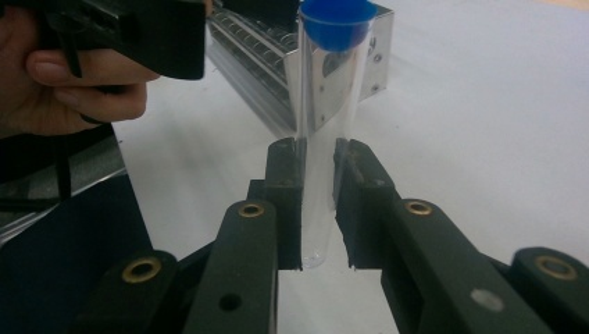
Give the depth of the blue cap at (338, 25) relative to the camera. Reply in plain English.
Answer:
Looks like 1.9 in.
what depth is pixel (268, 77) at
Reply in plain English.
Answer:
Estimated at 10.7 in.
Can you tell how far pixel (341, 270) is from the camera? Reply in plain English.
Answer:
Roughly 7.1 in.
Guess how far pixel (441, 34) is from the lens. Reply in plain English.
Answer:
That's 13.7 in.
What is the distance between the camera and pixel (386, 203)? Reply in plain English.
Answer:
The camera is 2.9 in from pixel (386, 203).
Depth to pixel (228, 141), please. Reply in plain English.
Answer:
10.9 in.
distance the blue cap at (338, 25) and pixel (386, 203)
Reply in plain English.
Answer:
About 1.7 in.
